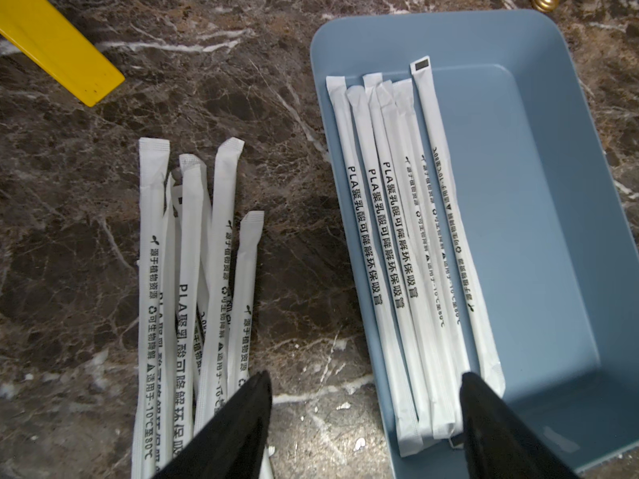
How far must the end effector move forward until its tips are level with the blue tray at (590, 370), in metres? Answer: 0.071 m or so.
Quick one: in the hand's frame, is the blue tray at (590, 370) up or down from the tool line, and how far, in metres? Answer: It's 0.087 m down in the gripper's frame.
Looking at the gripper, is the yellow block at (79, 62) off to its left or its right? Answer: Should be left.
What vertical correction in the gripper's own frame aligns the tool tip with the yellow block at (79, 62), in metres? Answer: It's 0.101 m up.
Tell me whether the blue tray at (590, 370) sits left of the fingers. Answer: no
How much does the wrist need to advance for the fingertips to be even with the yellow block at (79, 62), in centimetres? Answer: The yellow block at (79, 62) is 12.9 cm ahead.
